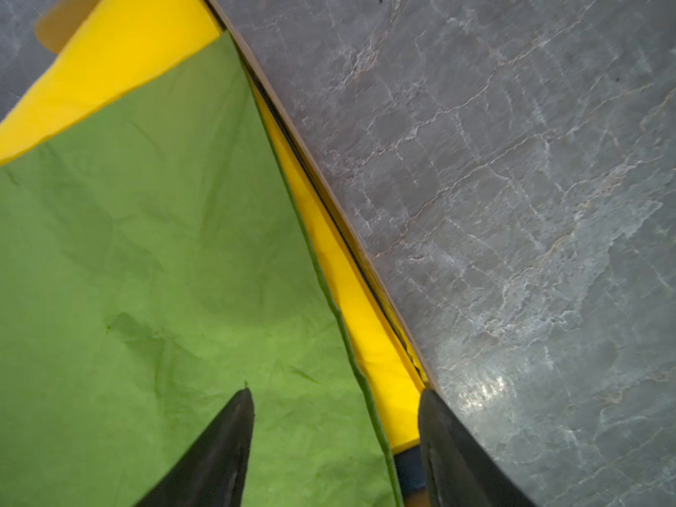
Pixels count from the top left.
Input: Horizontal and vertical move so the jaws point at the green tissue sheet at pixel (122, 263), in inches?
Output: 3.5 inches left and 1.0 inches up should do it.
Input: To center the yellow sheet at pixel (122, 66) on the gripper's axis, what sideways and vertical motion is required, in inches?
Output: Move the gripper 3.1 inches left and 3.7 inches up.
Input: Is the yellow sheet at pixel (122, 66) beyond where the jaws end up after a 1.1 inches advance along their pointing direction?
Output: Yes
